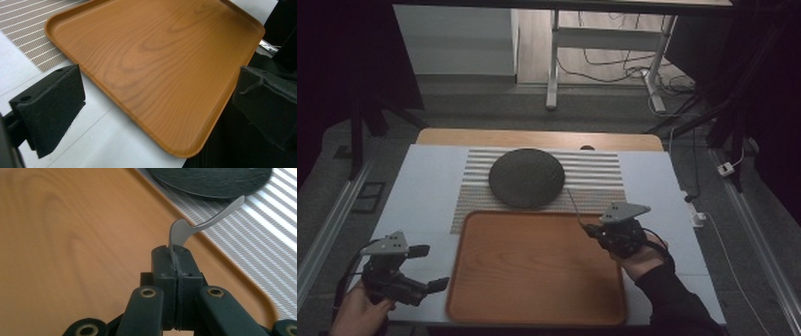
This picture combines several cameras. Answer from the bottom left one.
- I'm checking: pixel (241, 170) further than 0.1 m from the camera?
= yes
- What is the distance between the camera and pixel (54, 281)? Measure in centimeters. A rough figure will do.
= 19
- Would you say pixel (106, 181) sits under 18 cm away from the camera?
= no
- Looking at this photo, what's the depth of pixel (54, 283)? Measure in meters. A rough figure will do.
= 0.19
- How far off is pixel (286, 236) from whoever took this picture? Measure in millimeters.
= 242
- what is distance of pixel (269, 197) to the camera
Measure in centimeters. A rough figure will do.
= 28
